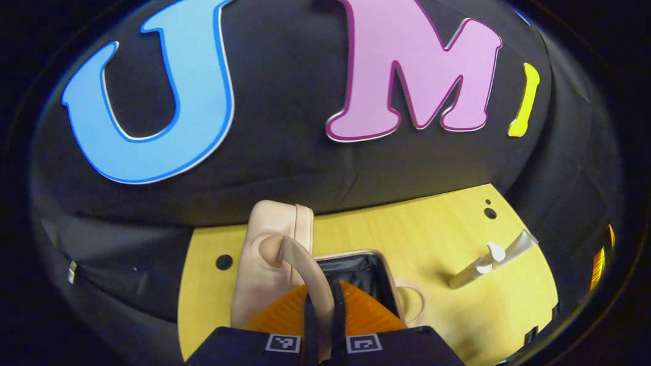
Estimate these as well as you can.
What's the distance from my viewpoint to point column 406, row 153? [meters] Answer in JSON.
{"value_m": 0.373}

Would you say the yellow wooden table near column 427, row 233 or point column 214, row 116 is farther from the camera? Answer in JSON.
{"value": "yellow wooden table near column 427, row 233"}

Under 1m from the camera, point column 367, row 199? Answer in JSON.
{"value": true}

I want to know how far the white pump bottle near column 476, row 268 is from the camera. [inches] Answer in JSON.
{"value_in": 10.6}

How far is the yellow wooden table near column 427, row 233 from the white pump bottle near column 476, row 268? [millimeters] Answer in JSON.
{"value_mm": 203}

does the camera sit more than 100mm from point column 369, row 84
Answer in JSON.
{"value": true}

